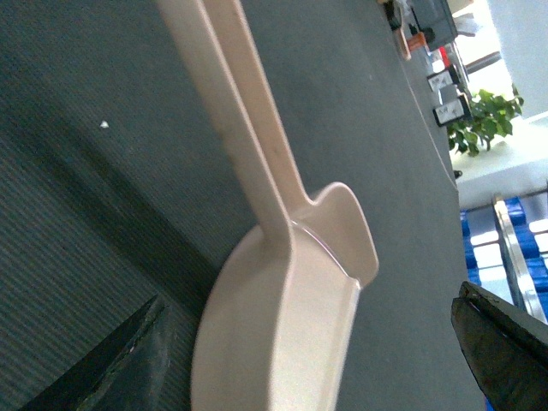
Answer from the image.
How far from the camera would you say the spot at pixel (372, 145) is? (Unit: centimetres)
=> 58.2 cm
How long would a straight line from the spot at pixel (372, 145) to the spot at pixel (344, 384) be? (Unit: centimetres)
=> 40.0 cm
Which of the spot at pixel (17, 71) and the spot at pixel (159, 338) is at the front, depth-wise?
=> The spot at pixel (159, 338)
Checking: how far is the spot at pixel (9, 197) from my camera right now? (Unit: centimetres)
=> 13.2 cm
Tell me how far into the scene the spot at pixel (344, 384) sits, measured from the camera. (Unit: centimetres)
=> 29.6 cm
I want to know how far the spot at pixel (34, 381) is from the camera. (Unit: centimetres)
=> 12.4 cm
